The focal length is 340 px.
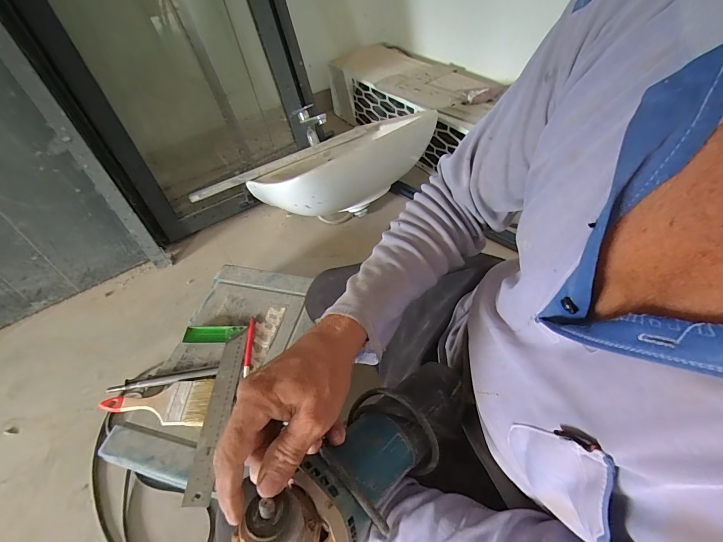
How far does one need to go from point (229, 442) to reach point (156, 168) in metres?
1.27

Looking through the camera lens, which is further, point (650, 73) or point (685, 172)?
point (650, 73)

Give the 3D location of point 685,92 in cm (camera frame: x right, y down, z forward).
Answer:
(13.9, -7.7, 14.6)

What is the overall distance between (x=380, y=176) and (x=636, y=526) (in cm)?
81.3

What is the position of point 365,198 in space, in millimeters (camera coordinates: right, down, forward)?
(11, -195, 910)

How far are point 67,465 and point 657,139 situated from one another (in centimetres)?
94.0

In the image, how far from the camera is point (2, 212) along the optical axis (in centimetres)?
75.1

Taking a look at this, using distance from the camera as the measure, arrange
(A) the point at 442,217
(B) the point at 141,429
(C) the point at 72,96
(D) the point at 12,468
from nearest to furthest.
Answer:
1. (A) the point at 442,217
2. (B) the point at 141,429
3. (D) the point at 12,468
4. (C) the point at 72,96

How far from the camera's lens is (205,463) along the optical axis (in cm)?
53.8

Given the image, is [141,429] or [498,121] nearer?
[498,121]

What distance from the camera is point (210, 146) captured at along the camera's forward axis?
1.22 m

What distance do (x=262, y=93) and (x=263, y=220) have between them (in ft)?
1.76

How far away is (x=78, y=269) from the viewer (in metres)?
0.89

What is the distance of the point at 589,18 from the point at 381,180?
709mm

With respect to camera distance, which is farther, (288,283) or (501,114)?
(288,283)

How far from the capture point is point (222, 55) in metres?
1.09

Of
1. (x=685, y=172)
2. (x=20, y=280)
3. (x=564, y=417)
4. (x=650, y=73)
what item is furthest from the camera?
(x=20, y=280)

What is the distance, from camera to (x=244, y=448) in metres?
0.23

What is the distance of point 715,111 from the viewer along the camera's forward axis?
14.4 cm

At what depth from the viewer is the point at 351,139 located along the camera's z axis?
1.06m

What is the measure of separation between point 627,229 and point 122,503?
2.746 feet

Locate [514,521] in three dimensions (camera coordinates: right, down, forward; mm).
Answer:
(129, 212, 286)

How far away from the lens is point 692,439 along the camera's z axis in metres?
0.14
